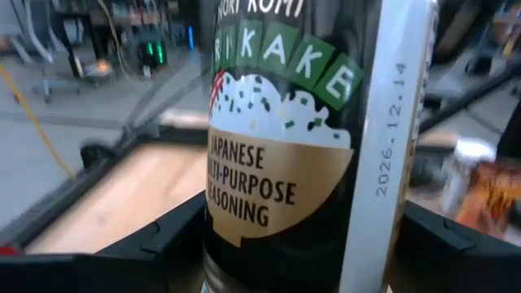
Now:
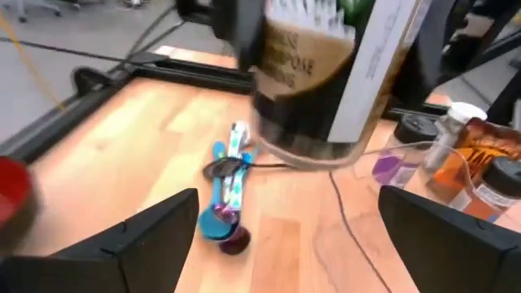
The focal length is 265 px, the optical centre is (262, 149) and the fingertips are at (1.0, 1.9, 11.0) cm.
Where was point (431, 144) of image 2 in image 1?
[442, 190]
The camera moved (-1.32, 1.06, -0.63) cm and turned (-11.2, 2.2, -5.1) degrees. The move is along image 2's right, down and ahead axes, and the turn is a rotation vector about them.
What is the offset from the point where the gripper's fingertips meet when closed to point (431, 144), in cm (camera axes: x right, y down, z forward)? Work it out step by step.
Match in image 1: (442, 190)
Lens distortion: small
Corrected for the turn = (442, 190) rotated by (11.2, -2.2, 5.1) degrees = (423, 152)
Shift in x = 423 − 431 = -8 px, too small to triangulate
Depth by eye ≈ 30.1 cm
Right of the camera ≈ 19.5 cm
Down from the camera ≈ -0.6 cm
Offset = (right, down, depth) − fingertips = (19.5, -0.6, 30.1) − (1.0, 1.9, 11.0) = (18.5, -2.5, 19.1) cm
Between the fingers? no
